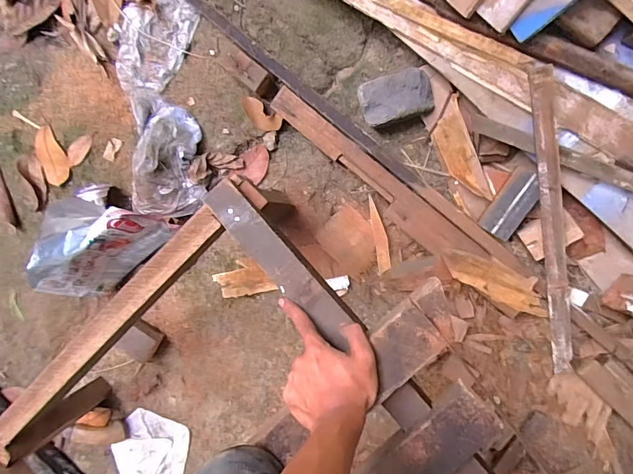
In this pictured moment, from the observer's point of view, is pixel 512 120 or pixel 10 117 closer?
pixel 512 120

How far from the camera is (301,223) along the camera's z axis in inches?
31.19

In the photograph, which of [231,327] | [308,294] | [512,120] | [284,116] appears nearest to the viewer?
[308,294]

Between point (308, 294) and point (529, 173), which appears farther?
point (529, 173)

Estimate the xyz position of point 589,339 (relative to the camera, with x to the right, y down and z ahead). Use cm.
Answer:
(48.7, 18.4, 76.0)

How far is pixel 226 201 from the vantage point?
0.515m

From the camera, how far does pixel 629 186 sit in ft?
2.080

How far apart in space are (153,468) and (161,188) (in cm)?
56.9

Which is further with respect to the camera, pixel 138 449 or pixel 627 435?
pixel 138 449

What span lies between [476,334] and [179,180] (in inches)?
24.64

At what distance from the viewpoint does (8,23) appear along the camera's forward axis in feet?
2.688

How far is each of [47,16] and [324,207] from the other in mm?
654

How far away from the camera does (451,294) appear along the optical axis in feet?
2.538

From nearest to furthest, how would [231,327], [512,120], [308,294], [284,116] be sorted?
1. [308,294]
2. [512,120]
3. [284,116]
4. [231,327]

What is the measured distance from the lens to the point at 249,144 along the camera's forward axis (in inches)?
31.61

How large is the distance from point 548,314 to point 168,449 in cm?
77.2

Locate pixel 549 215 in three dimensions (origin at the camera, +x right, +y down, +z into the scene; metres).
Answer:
(0.366, -0.034, 0.669)

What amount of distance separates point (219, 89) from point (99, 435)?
0.734 m

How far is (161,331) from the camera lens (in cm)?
83.9

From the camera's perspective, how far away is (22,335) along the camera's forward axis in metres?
0.874

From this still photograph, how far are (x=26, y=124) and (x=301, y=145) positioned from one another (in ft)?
1.846

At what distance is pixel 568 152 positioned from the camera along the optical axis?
0.644 metres

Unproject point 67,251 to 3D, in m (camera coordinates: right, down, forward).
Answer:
(-0.452, 0.025, 0.764)
